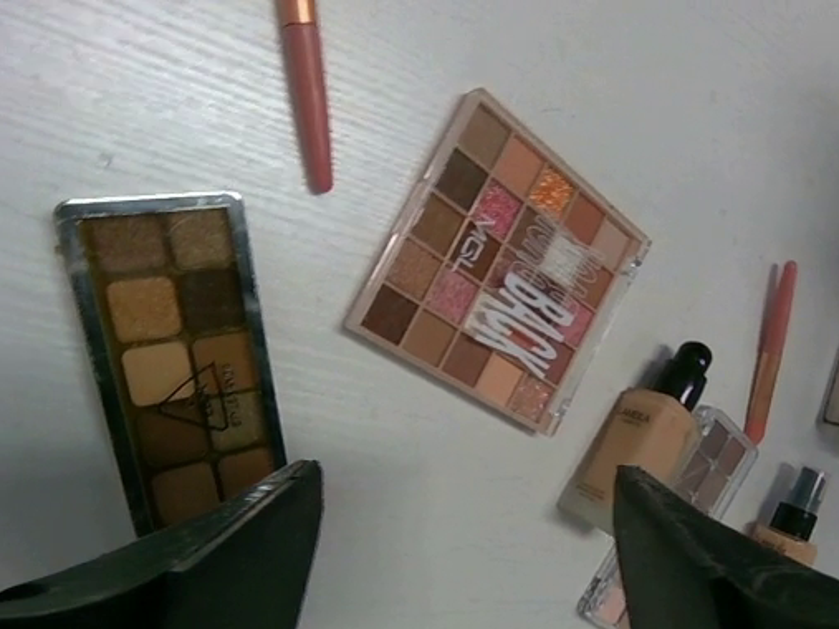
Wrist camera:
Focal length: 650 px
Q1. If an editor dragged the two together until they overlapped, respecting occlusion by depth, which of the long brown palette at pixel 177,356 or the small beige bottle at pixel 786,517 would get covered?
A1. The small beige bottle.

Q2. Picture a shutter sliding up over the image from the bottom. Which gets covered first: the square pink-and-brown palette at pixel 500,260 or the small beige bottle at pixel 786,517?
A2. The small beige bottle.

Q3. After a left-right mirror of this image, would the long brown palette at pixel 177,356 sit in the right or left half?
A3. Right.

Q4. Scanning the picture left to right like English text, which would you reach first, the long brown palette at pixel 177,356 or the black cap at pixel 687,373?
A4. The long brown palette.

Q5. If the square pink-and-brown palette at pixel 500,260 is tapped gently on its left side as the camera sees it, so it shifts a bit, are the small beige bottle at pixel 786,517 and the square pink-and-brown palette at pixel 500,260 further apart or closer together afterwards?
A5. Closer together.

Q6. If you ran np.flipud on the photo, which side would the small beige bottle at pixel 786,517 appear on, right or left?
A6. Right.

